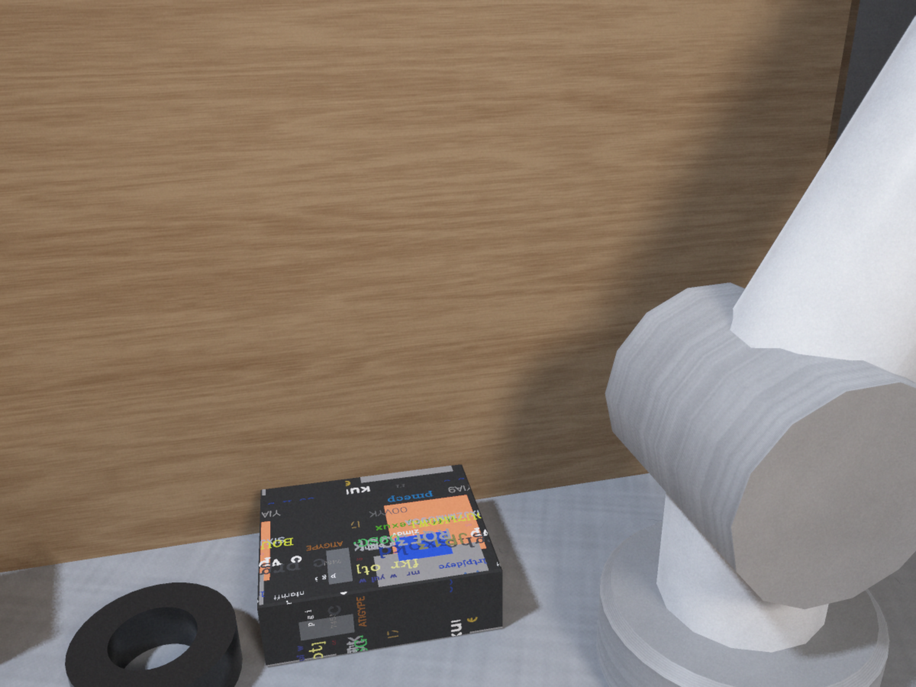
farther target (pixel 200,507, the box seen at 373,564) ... Pixel 200,507.
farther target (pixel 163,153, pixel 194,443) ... Pixel 194,443.
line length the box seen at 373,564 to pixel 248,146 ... 17.2 cm.
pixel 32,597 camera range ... 35.2 cm.
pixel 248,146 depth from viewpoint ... 31.9 cm.
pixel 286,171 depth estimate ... 32.6 cm.
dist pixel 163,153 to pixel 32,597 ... 20.1 cm.
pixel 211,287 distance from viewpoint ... 33.8 cm.
